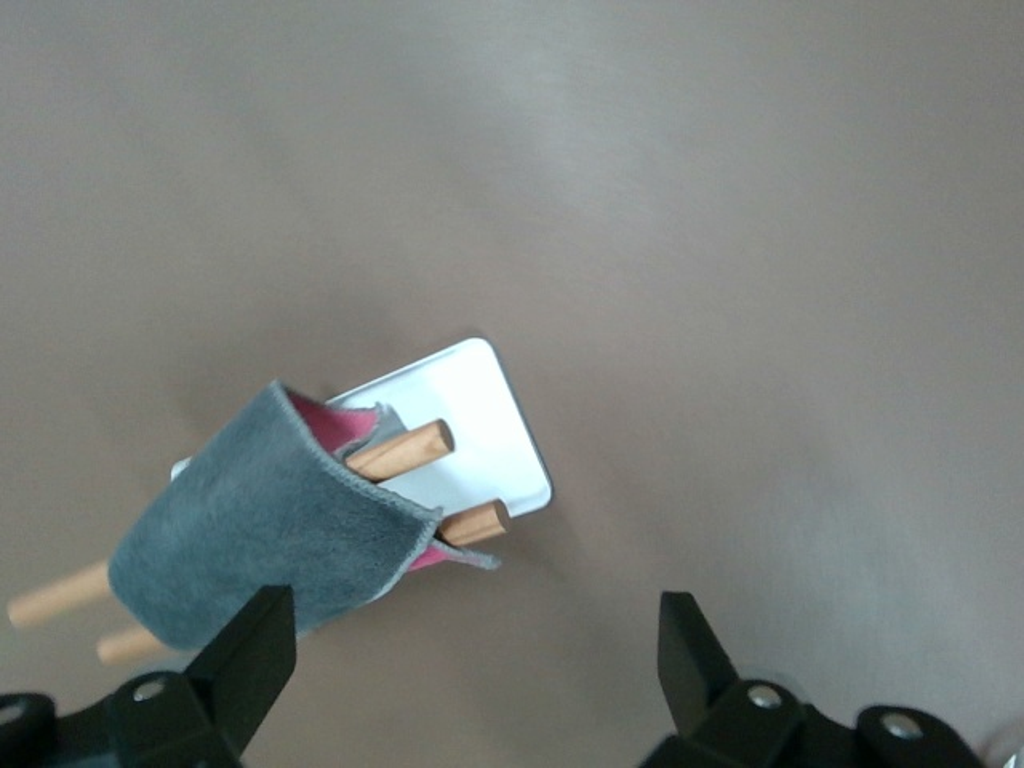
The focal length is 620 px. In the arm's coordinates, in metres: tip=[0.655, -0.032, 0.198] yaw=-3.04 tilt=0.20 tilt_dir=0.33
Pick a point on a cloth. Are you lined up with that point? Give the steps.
Cloth: at (258, 527)
Where the gripper would land: (567, 450)
Offset right in the picture ≈ -0.115 m
Offset up in the picture ≈ -0.005 m
Picture right, in the arm's axes = (cos(yaw), sin(yaw)) = (cos(-3.04), sin(-3.04)) = (-0.995, -0.101)
Picture up, in the arm's axes = (-sin(yaw), cos(yaw)) = (0.101, -0.995)
Move = offset right · picture right + offset up · picture up = -0.115 · (-0.995, -0.101) + (-0.005) · (0.101, -0.995) = (0.114, 0.017) m
Target = tip + move = (0.655, -0.032) + (0.114, 0.017) = (0.769, -0.015) m
Distance to move = √(0.114² + 0.017²) = 0.115 m
Lined up (within 0.02 m)? 0.115 ≥ 0.02, so no
